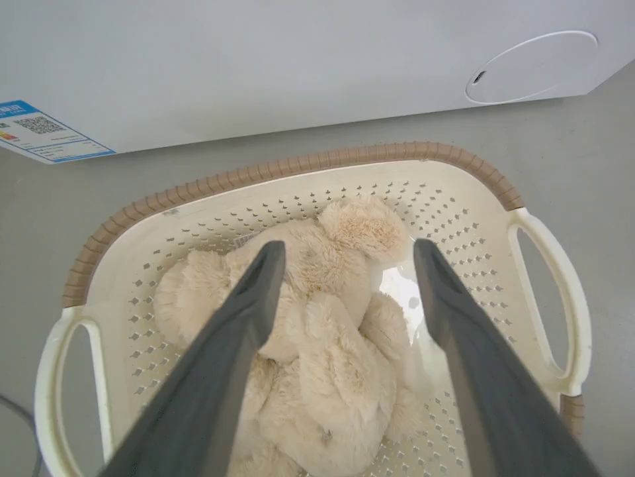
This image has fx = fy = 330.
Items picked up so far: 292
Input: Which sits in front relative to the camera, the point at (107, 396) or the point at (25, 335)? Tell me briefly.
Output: Closer: the point at (107, 396)
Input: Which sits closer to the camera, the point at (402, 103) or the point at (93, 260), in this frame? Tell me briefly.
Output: The point at (93, 260), by the look of it.
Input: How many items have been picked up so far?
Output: 292 items
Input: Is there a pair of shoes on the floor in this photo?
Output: No, there are no shoes.
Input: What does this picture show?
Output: Two dark gripper fingers reach over a cream basket with fluffy beige plush toys in it, on a grey floor beside a white appliance.
